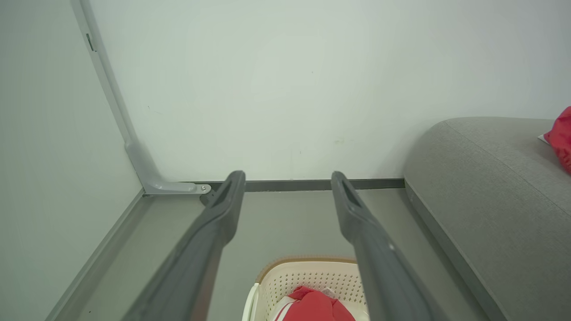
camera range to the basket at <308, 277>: 48 cm
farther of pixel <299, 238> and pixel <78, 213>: pixel <299, 238>
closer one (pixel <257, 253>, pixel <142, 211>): pixel <257, 253>
